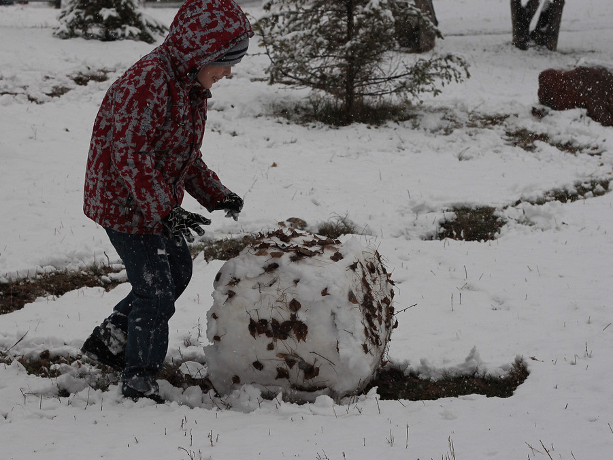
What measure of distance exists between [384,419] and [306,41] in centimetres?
765

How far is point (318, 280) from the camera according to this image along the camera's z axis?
3.65m

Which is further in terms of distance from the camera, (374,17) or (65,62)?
(65,62)

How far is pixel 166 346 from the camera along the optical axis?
366cm

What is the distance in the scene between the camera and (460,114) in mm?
11385

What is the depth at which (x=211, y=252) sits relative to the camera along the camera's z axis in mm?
6280

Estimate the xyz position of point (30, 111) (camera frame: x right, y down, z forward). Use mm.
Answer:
(-4081, -1747, 10071)

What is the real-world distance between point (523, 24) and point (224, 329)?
16.1 meters

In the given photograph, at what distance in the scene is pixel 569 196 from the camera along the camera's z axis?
8.02 m

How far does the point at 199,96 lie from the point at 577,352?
286cm

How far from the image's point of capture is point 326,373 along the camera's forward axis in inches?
143

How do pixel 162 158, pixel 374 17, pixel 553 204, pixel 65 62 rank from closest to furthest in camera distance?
pixel 162 158, pixel 553 204, pixel 374 17, pixel 65 62

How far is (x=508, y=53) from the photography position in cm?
1723

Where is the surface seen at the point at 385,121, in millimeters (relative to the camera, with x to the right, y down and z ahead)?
(1252, -1722, 10931)

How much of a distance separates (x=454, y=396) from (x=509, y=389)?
0.35m

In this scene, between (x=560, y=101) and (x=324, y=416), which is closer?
(x=324, y=416)

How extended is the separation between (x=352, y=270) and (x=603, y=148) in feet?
24.3

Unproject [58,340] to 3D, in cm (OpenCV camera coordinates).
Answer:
(-166, 74, 454)

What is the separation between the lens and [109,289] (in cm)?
555

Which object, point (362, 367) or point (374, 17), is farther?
point (374, 17)

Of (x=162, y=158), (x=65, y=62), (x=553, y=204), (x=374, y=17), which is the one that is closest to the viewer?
(x=162, y=158)

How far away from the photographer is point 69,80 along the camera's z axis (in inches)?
449

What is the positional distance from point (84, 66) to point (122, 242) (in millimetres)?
9657
